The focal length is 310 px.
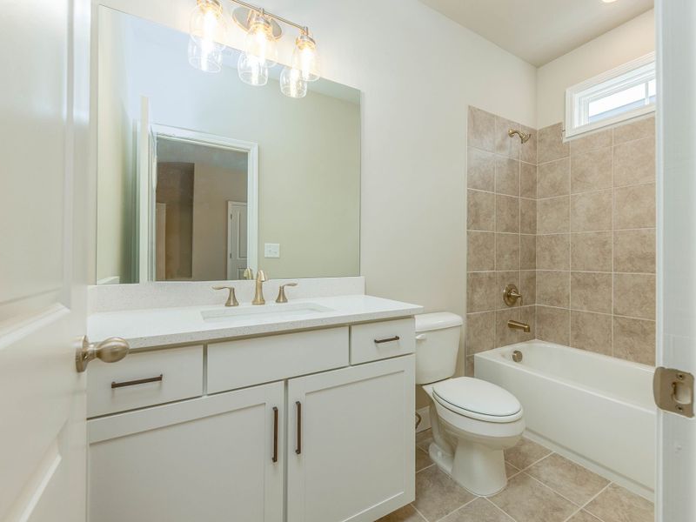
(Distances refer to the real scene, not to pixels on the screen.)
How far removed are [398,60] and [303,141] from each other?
2.79 feet

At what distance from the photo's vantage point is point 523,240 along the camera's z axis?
8.45 feet

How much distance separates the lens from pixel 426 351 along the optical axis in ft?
5.76

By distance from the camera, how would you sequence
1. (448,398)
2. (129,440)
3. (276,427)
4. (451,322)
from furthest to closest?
(451,322) → (448,398) → (276,427) → (129,440)

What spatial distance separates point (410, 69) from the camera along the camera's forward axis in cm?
196

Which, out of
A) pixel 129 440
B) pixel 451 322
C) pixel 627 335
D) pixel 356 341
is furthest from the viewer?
pixel 627 335

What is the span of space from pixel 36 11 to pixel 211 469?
105cm

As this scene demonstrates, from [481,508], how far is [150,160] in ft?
6.86

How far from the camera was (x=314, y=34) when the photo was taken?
161 cm

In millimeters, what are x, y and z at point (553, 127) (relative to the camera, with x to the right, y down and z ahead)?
(1647, -1073, 2584)

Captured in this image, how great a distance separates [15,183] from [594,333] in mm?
2990

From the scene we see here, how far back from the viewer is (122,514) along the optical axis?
0.79 m

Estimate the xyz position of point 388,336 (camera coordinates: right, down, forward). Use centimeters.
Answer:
(16, 30, 124)

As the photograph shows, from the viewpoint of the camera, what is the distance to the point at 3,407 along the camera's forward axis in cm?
25

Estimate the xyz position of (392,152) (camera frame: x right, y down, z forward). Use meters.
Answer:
(0.27, -0.65, 1.89)

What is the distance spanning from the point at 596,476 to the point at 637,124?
2.16 meters

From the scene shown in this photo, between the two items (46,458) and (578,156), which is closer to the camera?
(46,458)

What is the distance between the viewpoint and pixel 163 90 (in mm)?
1263

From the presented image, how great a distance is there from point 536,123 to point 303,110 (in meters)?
2.14

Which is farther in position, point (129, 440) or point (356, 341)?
point (356, 341)

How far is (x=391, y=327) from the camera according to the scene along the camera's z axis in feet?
4.11

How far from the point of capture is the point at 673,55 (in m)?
0.40

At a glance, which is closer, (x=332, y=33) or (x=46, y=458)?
(x=46, y=458)
